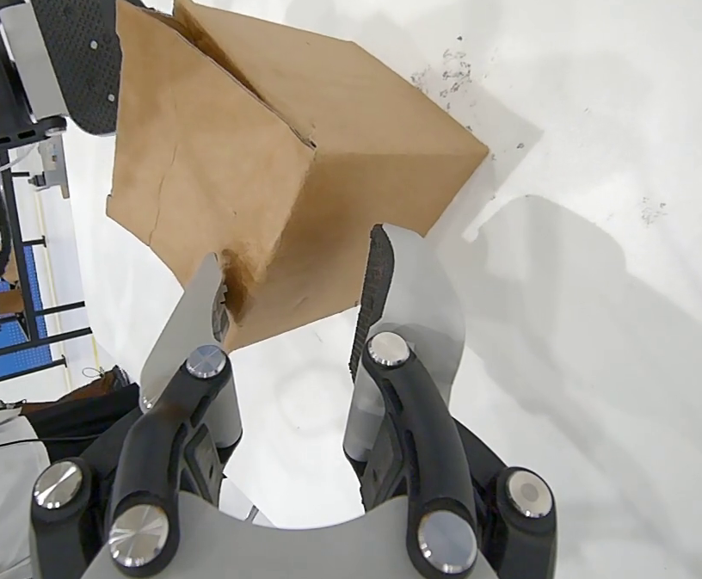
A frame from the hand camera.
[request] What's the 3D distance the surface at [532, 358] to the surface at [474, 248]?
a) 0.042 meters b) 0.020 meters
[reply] a
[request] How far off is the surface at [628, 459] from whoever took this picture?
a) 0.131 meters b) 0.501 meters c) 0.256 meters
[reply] a
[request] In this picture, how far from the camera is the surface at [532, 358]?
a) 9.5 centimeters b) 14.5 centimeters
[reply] b
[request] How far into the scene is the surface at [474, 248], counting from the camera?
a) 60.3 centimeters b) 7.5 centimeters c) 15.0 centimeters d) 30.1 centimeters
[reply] c
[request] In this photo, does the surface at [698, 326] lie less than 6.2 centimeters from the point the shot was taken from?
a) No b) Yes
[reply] a
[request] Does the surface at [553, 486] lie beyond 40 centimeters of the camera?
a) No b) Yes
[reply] a
